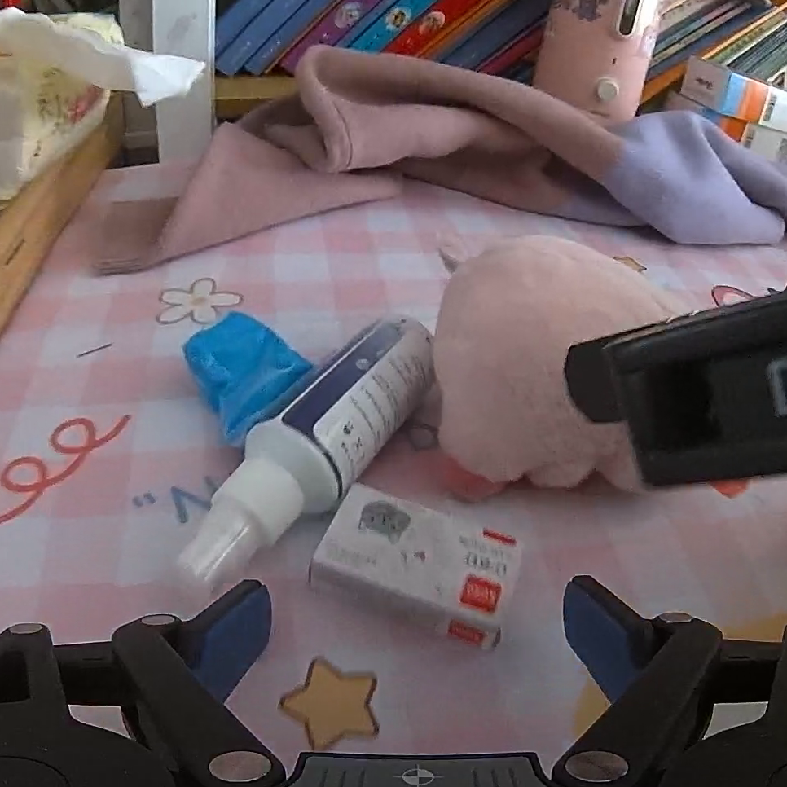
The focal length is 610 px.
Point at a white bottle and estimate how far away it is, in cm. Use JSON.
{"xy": [307, 455], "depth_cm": 16.6}
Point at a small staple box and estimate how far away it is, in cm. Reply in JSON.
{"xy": [434, 569], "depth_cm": 16.3}
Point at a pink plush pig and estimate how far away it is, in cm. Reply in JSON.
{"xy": [534, 296], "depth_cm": 16.9}
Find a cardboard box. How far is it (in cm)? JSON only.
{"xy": [714, 87], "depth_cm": 40.6}
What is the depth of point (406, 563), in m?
0.16
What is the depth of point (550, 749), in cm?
14.4
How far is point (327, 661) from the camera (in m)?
0.15
